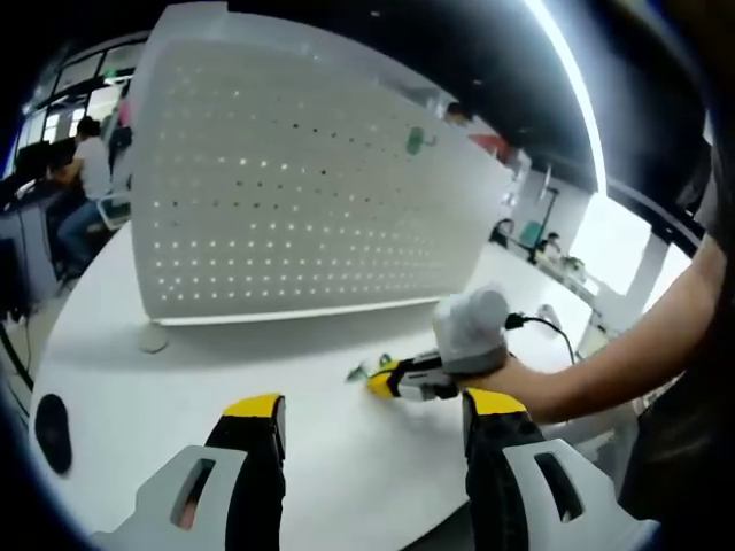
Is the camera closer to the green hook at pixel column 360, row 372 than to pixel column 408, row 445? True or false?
False
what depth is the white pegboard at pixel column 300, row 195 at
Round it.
Approx. 29 cm
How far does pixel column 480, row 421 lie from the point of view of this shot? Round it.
Approx. 8 cm
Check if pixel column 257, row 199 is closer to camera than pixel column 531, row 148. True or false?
True
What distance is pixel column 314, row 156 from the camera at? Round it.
Approx. 27 cm
